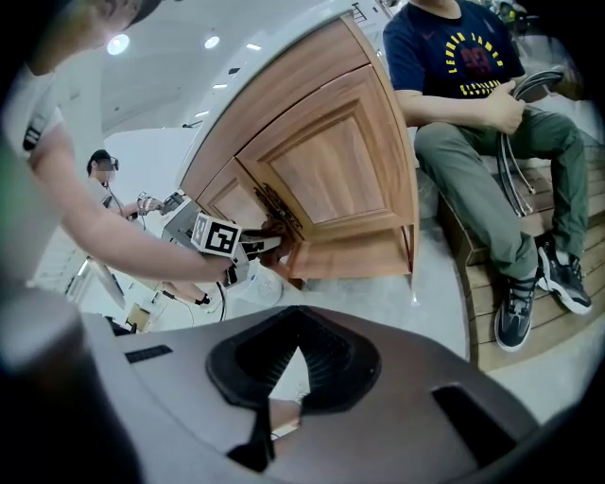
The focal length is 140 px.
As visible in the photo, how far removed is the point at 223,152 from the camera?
0.239 m

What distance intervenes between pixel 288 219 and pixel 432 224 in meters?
0.695

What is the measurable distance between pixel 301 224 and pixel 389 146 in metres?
0.242

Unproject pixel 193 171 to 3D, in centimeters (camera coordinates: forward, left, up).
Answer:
(29.4, 27.7, 17.7)

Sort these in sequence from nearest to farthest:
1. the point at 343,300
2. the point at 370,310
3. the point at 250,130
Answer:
the point at 250,130
the point at 370,310
the point at 343,300

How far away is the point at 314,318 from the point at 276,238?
0.274 metres

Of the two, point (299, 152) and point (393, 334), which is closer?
point (393, 334)

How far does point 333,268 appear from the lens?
0.585m

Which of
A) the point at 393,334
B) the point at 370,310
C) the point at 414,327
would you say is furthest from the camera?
the point at 370,310

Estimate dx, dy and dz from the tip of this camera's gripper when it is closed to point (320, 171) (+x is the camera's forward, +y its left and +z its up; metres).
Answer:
(0.125, -0.041, 0.172)

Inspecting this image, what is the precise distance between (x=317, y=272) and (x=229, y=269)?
40.7 centimetres

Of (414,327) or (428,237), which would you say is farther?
(428,237)

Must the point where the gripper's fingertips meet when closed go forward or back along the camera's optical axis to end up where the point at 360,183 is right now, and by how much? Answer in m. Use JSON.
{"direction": "forward", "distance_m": 0.119}

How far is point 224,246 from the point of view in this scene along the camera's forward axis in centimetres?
25.1

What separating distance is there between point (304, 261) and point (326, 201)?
46.4 centimetres

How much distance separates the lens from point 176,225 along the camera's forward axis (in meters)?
0.803

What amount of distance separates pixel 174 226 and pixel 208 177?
2.670 feet

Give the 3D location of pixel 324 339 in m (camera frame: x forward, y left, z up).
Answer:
(0.075, -0.014, -0.059)

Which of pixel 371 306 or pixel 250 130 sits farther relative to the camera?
pixel 371 306

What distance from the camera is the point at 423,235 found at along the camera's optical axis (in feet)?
1.793

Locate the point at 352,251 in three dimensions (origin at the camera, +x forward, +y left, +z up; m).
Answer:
(0.575, -0.211, -0.048)

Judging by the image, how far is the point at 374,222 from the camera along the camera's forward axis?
0.269 metres

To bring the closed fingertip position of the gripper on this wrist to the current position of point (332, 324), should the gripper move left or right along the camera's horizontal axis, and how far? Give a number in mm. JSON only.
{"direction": "right", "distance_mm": 25}

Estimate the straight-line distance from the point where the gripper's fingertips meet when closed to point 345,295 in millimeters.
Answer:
583

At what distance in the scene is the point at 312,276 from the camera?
62.8 cm

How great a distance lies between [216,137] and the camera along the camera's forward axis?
0.214 meters

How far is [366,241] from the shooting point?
561mm
